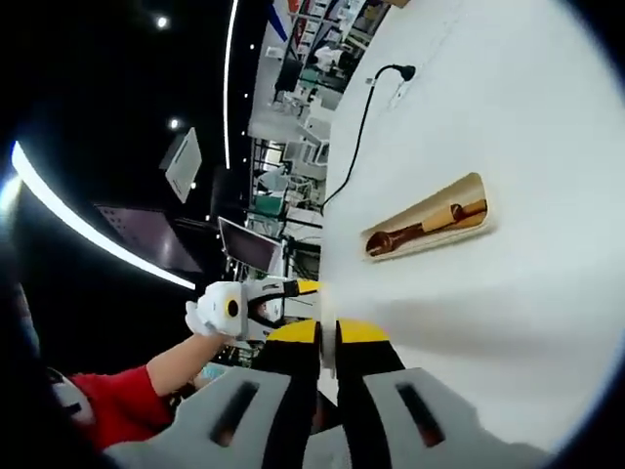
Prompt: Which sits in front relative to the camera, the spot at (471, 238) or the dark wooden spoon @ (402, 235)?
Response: the spot at (471, 238)

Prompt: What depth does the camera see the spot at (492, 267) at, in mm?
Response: 129 millimeters

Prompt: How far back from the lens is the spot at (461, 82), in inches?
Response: 6.7 inches

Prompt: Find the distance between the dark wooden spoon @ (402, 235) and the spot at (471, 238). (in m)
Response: 0.097 meters

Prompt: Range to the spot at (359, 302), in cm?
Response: 34.8 centimeters

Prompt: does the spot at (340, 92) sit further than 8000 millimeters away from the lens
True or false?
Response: false

